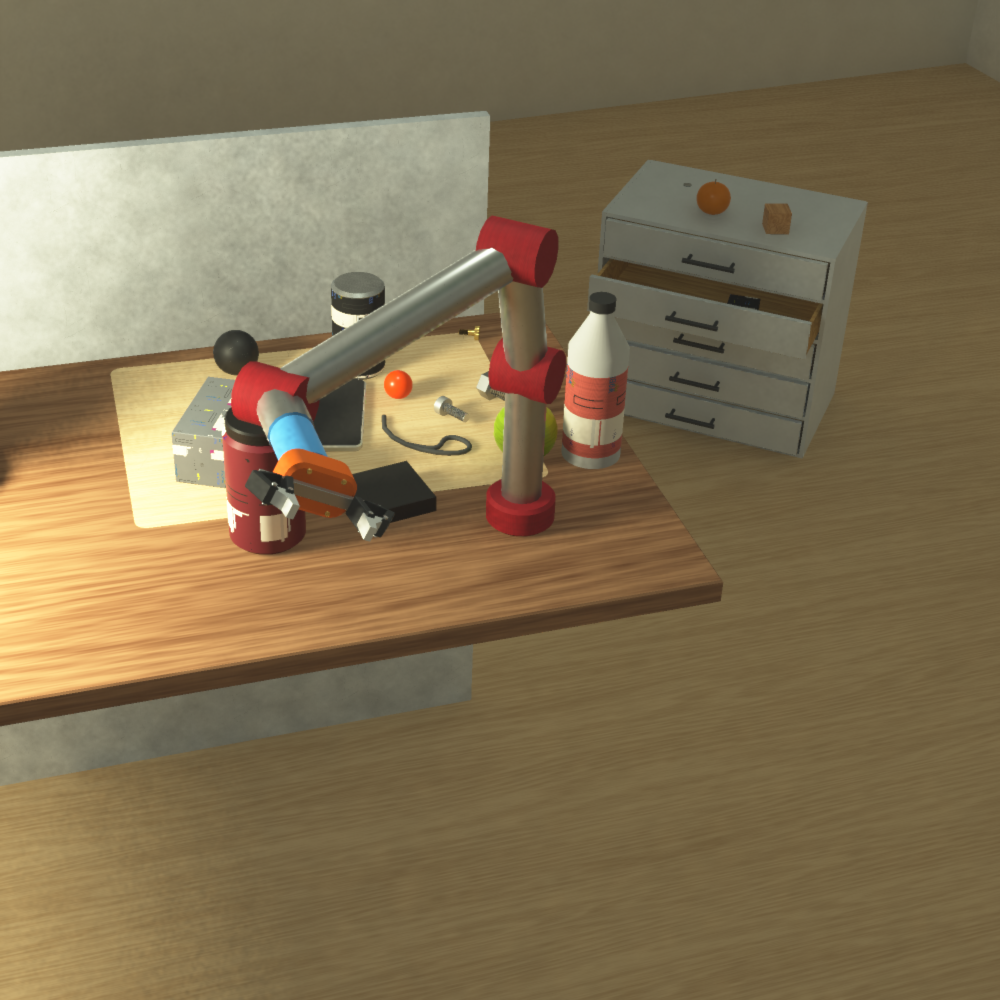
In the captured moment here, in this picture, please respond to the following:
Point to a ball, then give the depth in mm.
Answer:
(398, 384), 2008 mm

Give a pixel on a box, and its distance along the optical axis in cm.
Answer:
[396,490], 183.1 cm

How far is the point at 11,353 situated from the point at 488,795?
1.081 meters

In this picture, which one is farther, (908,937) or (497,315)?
(908,937)

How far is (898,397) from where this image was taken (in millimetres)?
3928

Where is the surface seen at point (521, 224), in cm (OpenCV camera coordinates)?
(2.1, -26.7, 158.8)

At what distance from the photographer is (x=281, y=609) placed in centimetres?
168.4

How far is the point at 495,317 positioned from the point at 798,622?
4.104 ft

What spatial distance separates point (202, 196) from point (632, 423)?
1682 mm

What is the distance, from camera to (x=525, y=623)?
5.571ft

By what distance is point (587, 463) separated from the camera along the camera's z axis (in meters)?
1.915

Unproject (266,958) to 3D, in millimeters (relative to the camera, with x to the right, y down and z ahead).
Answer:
(-354, 696, 2490)

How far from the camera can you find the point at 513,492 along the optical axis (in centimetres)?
178.6

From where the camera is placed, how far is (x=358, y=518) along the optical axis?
1.422 metres

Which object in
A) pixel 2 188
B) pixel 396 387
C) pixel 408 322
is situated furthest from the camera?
pixel 2 188

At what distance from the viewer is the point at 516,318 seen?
1.640 metres

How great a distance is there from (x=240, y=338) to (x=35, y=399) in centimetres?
25.9

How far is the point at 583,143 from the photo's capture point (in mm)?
5146

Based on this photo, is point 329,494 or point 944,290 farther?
point 944,290
